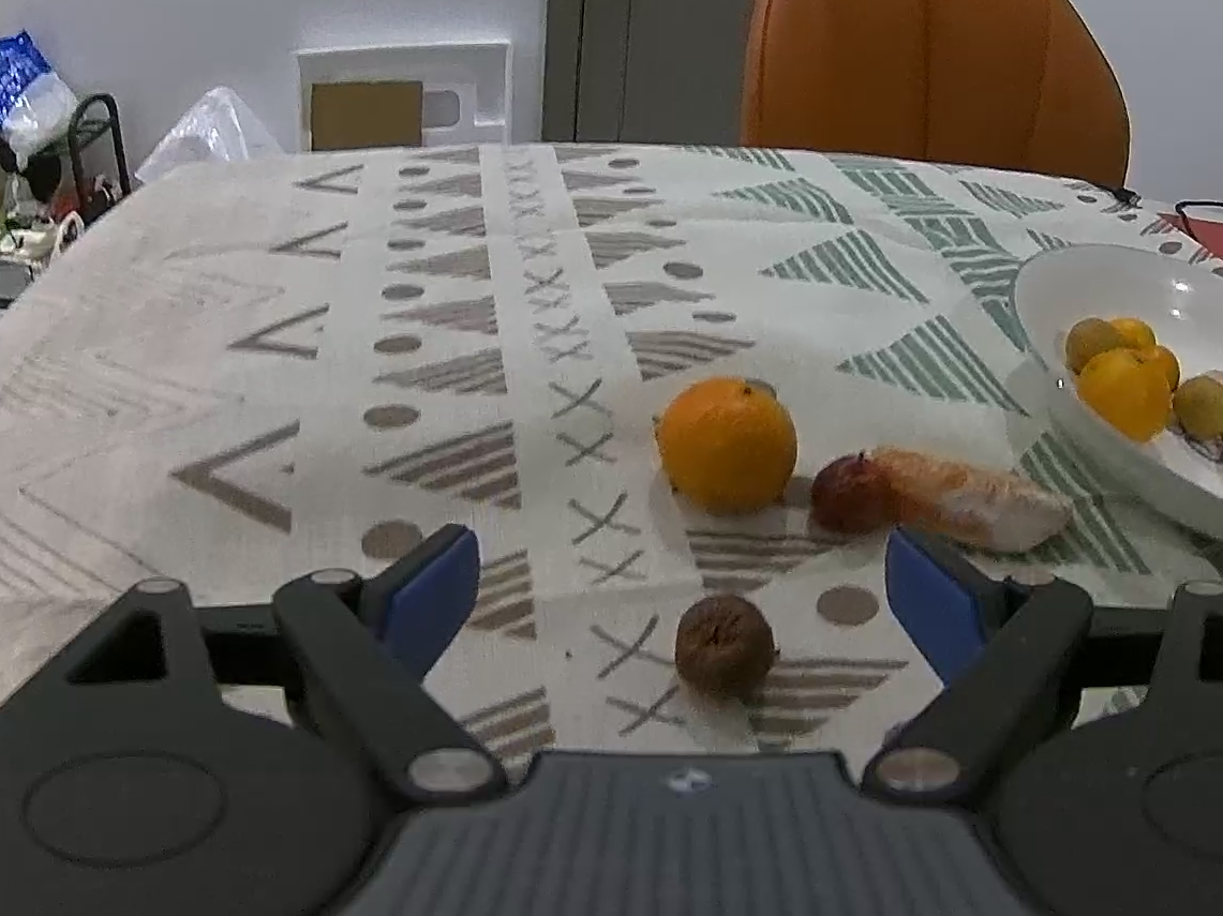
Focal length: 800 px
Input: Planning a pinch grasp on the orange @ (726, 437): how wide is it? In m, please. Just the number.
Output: 0.04
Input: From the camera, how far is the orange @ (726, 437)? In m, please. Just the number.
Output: 0.23
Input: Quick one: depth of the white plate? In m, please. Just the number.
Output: 0.34
